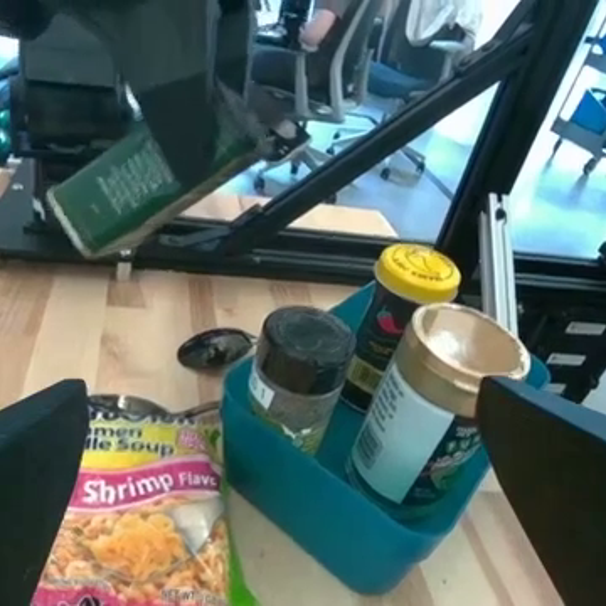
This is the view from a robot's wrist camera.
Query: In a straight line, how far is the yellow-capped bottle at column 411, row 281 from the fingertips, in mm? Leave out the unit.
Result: 225
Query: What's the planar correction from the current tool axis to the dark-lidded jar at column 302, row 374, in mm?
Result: right: 16 and down: 56
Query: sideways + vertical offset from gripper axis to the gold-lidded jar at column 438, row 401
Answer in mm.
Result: right: 81 and down: 72
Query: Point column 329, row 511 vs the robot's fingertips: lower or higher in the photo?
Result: lower
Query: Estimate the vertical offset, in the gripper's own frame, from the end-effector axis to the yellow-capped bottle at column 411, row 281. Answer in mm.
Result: down: 38
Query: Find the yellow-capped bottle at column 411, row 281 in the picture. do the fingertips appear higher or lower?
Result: lower
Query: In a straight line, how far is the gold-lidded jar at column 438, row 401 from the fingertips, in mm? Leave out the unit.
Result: 167
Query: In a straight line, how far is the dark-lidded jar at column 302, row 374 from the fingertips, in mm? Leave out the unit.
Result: 137
